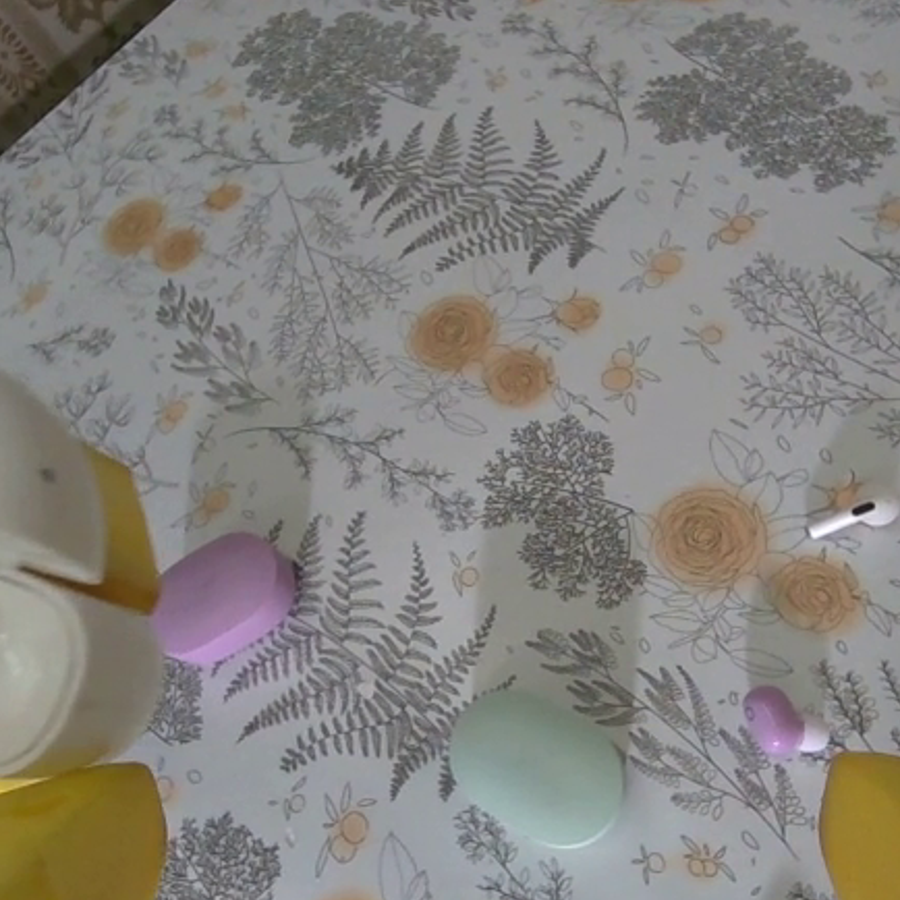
From the viewpoint of this photo, the lilac case at (222,596) is 0.313 m away.
The horizontal offset in the image from the tool tip to the mint case at (536,766) is 0.017 m to the right.
Measured against the claw, the lilac case at (222,596) lies left.
The sideways correction needed to align the end effector with the pink-lilac earbud at (778,718) is 0.094 m to the right.
The lateral move that lines the hand up with the loose stemmed earbud at (851,515) is 0.127 m to the right.
Along the tool axis, the mint case at (536,766) sits beyond the tool tip by 0.126 m.
